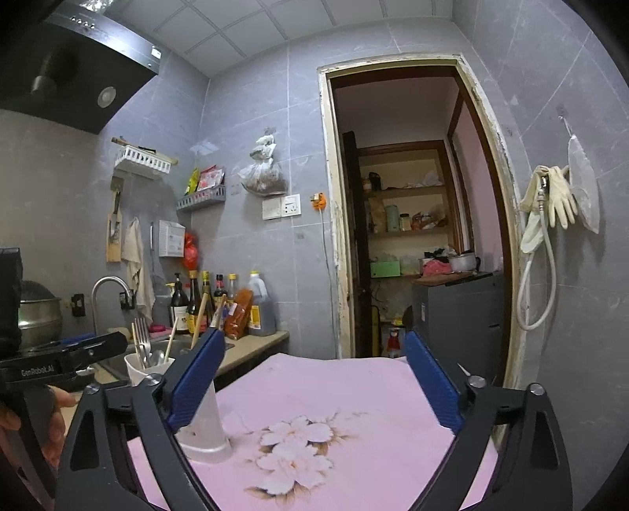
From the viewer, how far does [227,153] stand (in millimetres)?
1089

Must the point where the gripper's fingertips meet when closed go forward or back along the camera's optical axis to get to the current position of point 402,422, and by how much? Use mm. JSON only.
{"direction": "forward", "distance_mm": 164}

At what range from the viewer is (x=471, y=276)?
1068mm

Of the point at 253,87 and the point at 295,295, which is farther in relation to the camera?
the point at 253,87

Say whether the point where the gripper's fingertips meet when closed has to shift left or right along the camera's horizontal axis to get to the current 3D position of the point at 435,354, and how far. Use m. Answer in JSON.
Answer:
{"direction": "right", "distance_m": 0.052}

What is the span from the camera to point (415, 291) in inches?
55.83

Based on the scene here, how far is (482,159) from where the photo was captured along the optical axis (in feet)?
3.707

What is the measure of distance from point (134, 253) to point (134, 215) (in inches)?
6.99

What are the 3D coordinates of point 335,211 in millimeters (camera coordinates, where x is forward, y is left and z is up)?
(912, -92, 194)

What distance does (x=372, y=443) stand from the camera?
0.851ft

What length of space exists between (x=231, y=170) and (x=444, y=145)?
1.882 m

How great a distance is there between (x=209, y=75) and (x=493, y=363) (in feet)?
8.232

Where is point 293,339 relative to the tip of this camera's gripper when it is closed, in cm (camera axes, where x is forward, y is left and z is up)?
(82.0, 7.6, -27.5)

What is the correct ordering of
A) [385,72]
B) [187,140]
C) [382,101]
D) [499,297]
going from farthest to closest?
1. [382,101]
2. [187,140]
3. [499,297]
4. [385,72]

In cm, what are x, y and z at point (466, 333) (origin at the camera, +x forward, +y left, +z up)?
(102.8, -80.2, -36.8)

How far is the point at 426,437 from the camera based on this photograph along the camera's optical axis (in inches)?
9.46

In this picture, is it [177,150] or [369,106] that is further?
[369,106]

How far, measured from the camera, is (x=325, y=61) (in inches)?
36.42

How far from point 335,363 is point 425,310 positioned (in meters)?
0.802

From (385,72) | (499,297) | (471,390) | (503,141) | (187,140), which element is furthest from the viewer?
(187,140)

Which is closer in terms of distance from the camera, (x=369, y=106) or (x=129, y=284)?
(x=129, y=284)

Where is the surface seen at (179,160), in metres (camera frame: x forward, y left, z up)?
(1.060, 0.701, 0.537)

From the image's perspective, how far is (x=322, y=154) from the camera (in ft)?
3.040

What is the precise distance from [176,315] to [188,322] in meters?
0.067

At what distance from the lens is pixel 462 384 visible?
0.069m

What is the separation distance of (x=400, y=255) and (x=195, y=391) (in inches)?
85.37

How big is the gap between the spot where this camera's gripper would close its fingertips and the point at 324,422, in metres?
0.293
